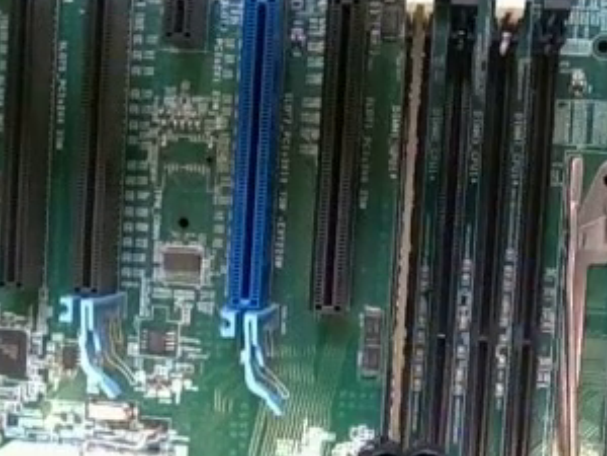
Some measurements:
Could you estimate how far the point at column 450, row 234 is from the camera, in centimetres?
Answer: That's 19.5 cm.
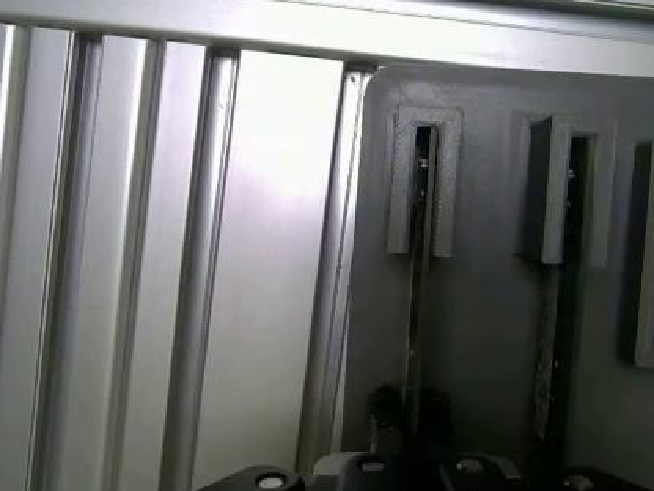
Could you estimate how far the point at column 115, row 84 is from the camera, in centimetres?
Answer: That's 17.9 cm.
